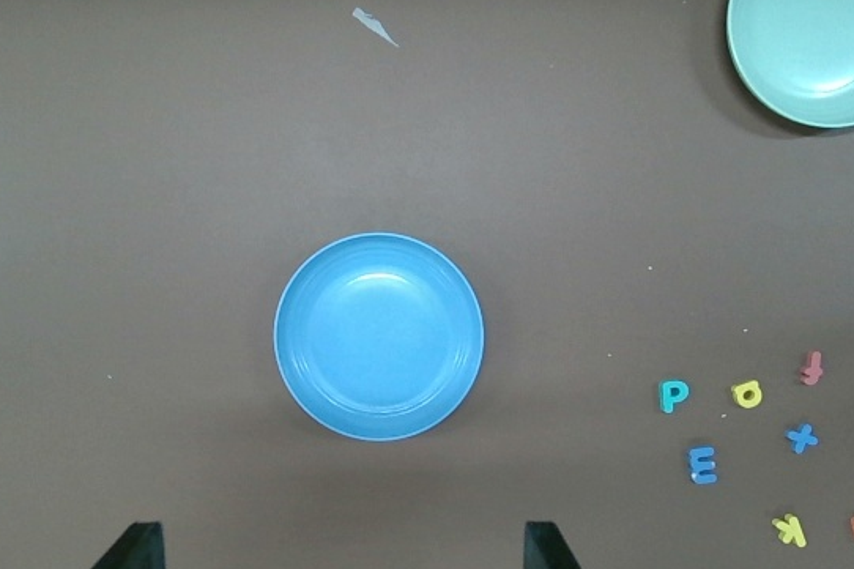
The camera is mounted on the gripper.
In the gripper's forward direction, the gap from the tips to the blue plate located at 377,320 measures 43 cm.
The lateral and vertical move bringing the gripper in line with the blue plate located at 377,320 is 0 cm to the right and 1 cm up.
